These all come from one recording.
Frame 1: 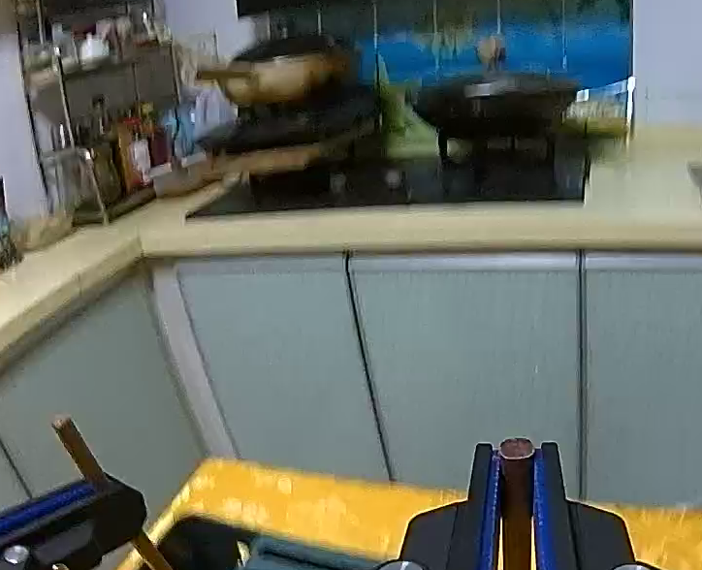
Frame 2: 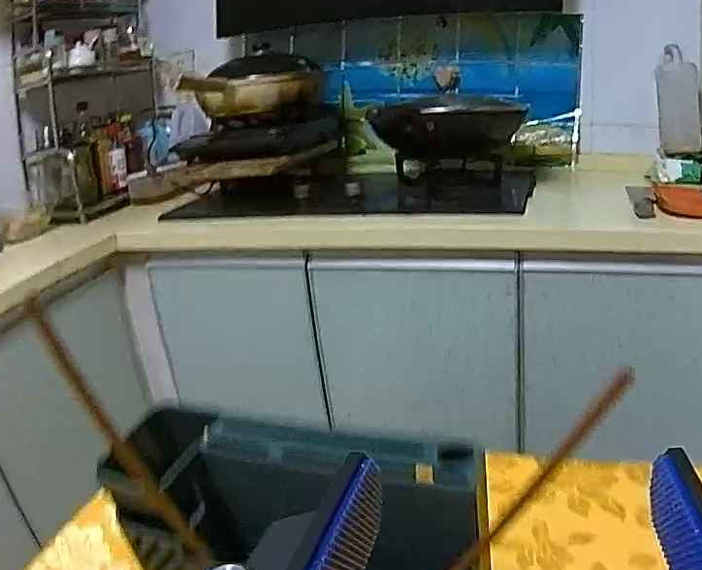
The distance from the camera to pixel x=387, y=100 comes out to 1467 mm.
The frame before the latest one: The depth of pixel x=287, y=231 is 985 mm.
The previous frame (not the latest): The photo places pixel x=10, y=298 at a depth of 938 mm.
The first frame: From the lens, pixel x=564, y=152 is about 1131 mm away.
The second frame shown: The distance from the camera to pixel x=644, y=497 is 436 mm.
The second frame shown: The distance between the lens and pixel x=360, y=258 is 1008 mm.
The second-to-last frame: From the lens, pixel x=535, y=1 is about 1176 mm away.
